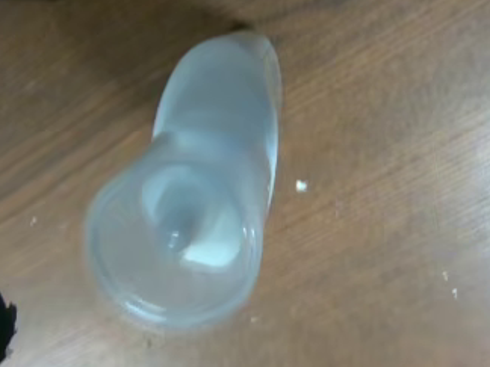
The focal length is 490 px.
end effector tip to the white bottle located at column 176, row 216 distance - 0.02 meters
